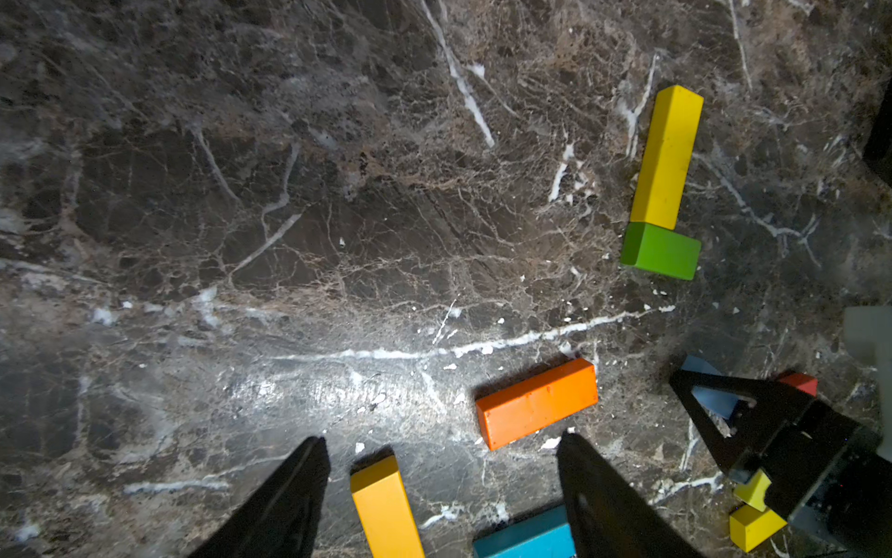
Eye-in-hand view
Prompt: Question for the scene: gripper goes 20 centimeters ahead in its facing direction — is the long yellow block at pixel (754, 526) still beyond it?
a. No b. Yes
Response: a

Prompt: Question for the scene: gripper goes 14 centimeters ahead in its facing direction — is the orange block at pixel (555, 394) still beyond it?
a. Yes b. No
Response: b

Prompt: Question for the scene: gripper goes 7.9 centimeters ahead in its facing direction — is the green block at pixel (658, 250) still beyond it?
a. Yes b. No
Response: a

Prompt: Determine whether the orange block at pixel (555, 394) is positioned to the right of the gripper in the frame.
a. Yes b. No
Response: a

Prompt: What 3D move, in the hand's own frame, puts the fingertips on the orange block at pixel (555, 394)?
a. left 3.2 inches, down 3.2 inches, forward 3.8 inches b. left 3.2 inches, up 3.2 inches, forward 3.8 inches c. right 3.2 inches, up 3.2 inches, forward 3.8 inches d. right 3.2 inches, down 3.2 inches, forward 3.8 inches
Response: d

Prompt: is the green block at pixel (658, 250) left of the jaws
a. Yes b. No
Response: b

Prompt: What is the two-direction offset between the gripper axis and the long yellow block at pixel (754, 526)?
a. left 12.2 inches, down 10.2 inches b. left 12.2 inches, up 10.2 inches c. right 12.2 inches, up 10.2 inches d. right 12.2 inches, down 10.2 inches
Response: d

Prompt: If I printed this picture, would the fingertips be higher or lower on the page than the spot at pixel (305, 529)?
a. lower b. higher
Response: b

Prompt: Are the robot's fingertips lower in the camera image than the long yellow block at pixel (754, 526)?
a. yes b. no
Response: b

